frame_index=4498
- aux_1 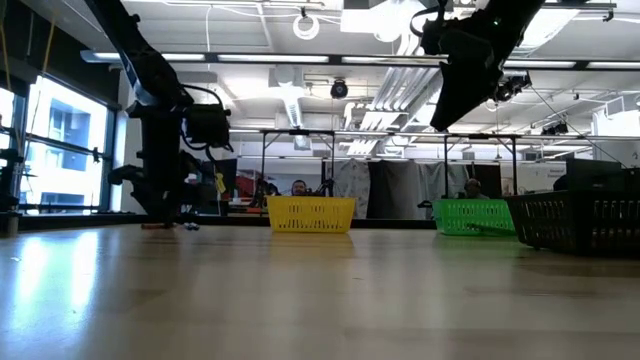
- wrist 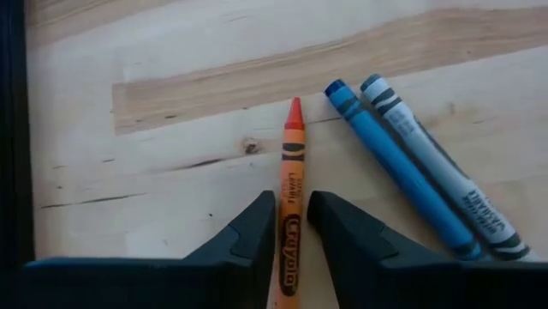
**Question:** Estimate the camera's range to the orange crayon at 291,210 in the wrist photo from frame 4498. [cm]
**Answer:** 8.7cm

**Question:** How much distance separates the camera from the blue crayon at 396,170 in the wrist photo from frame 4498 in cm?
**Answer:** 8.2cm

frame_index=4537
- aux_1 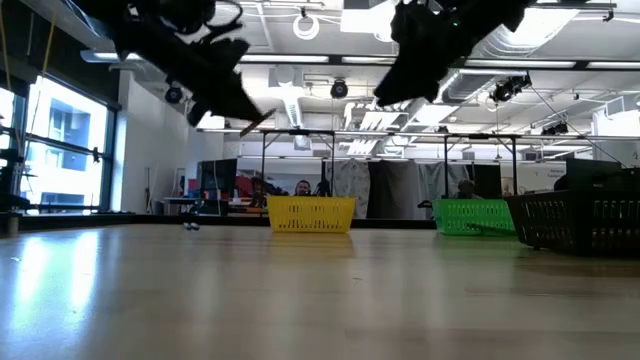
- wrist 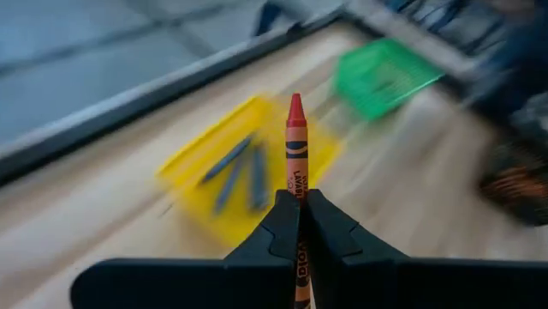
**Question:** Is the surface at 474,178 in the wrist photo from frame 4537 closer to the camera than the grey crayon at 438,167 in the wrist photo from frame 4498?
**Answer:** No

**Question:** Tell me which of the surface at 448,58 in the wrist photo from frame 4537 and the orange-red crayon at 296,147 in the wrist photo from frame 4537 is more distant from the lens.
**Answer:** The surface at 448,58 in the wrist photo from frame 4537

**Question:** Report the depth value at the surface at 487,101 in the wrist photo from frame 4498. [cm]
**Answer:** 8.0cm

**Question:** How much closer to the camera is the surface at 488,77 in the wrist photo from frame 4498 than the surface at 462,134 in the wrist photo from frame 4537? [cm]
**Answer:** 39.0cm

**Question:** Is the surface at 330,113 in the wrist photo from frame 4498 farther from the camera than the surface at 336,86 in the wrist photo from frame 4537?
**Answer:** No

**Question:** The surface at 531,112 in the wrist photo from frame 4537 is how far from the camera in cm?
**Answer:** 50.4cm

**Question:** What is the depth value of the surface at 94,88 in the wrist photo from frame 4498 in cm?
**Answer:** 11.6cm

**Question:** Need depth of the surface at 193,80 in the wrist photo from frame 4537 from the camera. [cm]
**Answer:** 35.8cm

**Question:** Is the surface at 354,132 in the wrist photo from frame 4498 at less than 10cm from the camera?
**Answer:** Yes

